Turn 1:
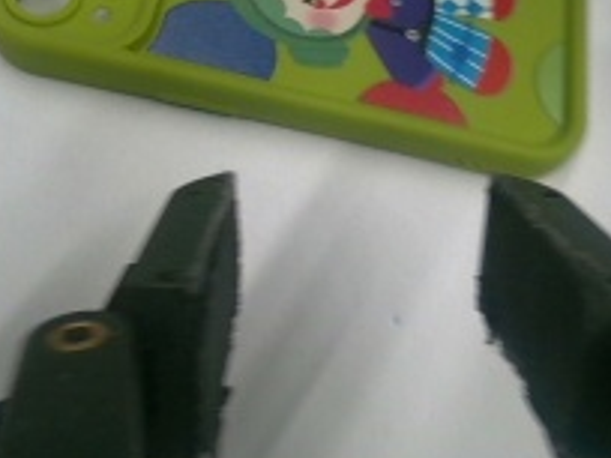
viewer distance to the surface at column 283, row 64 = 15.6 cm
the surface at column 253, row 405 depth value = 14.3 cm
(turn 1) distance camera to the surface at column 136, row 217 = 15.0 cm
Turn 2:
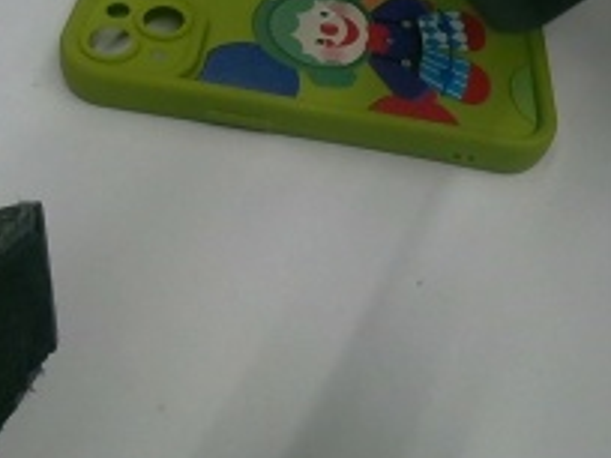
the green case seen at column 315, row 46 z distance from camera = 20.2 cm
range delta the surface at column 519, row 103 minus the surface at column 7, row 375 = 12.1 cm
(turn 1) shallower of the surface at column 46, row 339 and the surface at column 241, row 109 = The surface at column 46, row 339
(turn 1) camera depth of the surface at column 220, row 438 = 14.0 cm
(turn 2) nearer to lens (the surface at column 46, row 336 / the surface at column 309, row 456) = The surface at column 46, row 336
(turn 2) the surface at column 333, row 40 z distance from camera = 20.4 cm
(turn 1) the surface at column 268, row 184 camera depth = 15.8 cm
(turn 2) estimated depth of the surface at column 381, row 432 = 15.5 cm
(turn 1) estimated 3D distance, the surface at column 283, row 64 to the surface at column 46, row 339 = 10.5 cm
